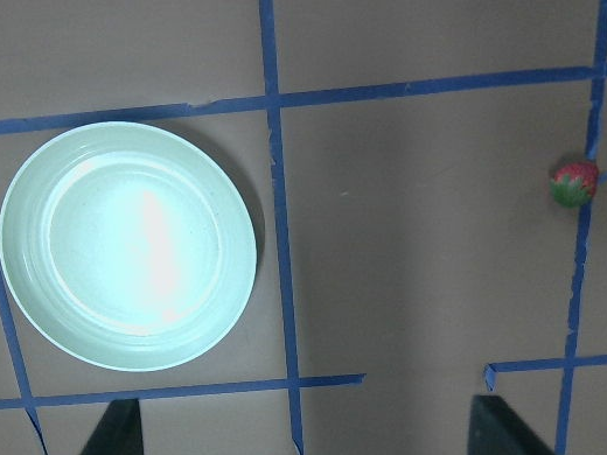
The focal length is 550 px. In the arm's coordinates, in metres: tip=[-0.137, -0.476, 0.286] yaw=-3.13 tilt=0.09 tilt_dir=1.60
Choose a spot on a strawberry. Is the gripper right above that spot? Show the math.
Strawberry: pixel (576, 181)
Going straight down, the gripper lands at: (286, 220)
Gap right in the image ≈ 0.211 m
Gap up in the image ≈ 0.029 m
Image right, in the arm's axes = (cos(yaw), sin(yaw)) = (cos(-3.13), sin(-3.13)) = (-1.000, -0.012)
Image up, in the arm's axes = (-sin(yaw), cos(yaw)) = (0.012, -1.000)
Move = gap right · image right + gap up · image up = 0.211 · (-1.000, -0.012) + 0.029 · (0.012, -1.000) = (-0.211, -0.032) m
Goal = tip + move = (-0.137, -0.476) + (-0.211, -0.032) = (-0.348, -0.508) m
Length of the move = √((-0.211)² + (-0.032)²) = 0.213 m
Lined up (within 0.02 m)? 0.213 ≥ 0.02, so no
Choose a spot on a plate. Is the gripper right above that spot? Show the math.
Plate: pixel (127, 242)
Going straight down, the gripper lands at: (286, 220)
Gap right in the image ≈ -0.126 m
Gap up in the image ≈ -0.015 m
Image right, in the arm's axes = (cos(yaw), sin(yaw)) = (cos(-3.13), sin(-3.13)) = (-1.000, -0.012)
Image up, in the arm's axes = (-sin(yaw), cos(yaw)) = (0.012, -1.000)
Move = gap right · image right + gap up · image up = -0.126 · (-1.000, -0.012) + (-0.015) · (0.012, -1.000) = (0.126, 0.017) m
Goal = tip + move = (-0.137, -0.476) + (0.126, 0.017) = (-0.011, -0.459) m
Length of the move = √(0.126² + 0.017²) = 0.127 m
Lined up (within 0.02 m)? 0.127 ≥ 0.02, so no
